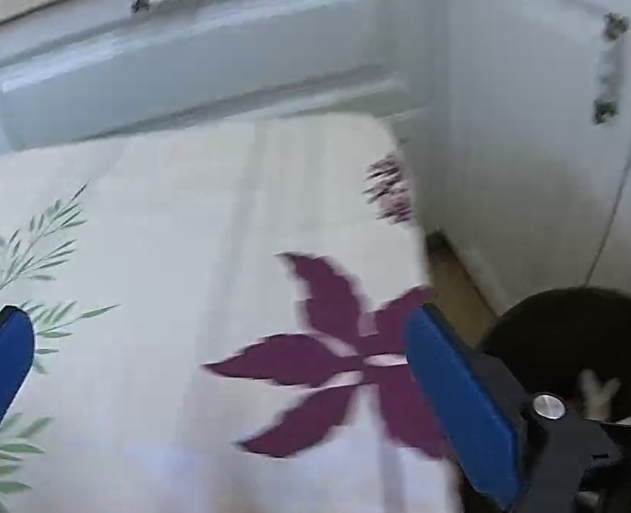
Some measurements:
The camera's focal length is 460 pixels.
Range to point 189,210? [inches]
11.7 in
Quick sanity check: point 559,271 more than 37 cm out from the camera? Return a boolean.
true
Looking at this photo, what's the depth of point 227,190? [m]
0.311 m
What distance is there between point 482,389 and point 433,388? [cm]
2.2 cm
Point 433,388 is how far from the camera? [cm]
10.8 cm
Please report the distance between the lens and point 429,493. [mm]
159 mm
